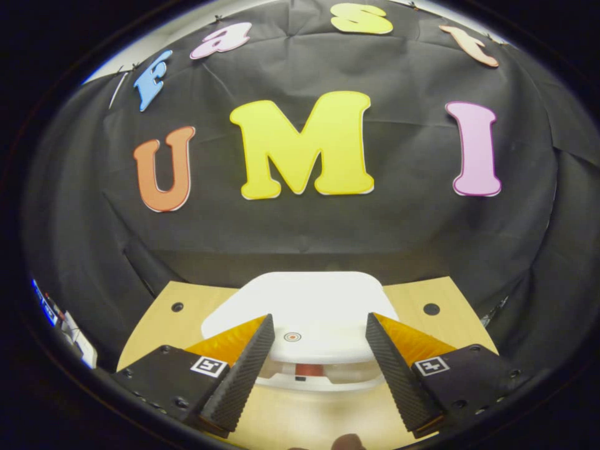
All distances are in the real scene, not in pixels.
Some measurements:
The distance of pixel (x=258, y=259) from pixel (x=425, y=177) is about 53 cm.
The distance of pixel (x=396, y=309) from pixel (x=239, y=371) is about 56 cm.
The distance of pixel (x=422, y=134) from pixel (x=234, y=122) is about 47 cm.
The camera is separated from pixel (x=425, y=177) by 40 cm.
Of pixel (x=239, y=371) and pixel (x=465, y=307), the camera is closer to pixel (x=239, y=371).
